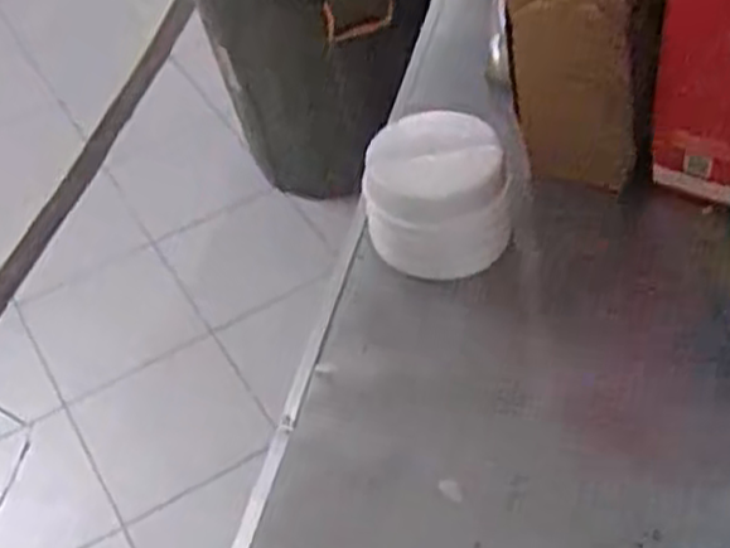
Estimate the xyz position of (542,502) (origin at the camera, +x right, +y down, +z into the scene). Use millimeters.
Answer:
(130, 166, 700)

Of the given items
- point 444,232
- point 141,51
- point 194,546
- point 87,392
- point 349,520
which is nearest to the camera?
point 349,520

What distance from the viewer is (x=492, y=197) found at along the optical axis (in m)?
0.80

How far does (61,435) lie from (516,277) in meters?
1.20

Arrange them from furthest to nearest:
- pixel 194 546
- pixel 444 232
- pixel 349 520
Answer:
pixel 194 546, pixel 444 232, pixel 349 520

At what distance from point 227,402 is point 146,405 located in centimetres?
15.4

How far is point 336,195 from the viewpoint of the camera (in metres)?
2.05

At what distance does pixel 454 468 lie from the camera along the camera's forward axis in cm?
71.9

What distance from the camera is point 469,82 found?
3.479 ft

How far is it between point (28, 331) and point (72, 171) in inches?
16.16

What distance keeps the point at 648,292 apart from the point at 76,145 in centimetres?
158.5

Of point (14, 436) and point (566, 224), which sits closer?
point (566, 224)

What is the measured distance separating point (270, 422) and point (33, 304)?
568 millimetres

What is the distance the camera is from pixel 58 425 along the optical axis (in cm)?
178.9

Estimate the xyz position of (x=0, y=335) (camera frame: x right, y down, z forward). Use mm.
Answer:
(-710, 122, 1924)

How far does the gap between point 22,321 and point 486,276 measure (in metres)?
1.35

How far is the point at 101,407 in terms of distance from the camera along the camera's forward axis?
185.1 centimetres

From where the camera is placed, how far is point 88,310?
6.516 ft

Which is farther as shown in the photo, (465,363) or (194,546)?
(194,546)

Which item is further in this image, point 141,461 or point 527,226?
point 141,461

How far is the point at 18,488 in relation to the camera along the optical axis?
1.68 metres

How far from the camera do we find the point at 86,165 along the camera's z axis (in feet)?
7.17

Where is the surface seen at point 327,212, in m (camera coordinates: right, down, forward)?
(-0.078, -0.127, 2.031)
